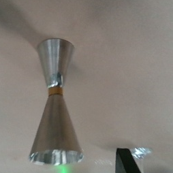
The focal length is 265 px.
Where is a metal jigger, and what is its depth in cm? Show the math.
Pixel: (55, 105)
Opposite edges: (56, 38), (56, 165)
Span in pixels = 165 - 38 = 127 px
Actual span ~ 12.2 cm
Distance = focal length * actual span / span in pixels = 265 * 12.2 / 127 = 25.5 cm
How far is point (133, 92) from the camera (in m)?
0.379
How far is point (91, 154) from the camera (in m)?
0.705
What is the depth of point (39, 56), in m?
0.283
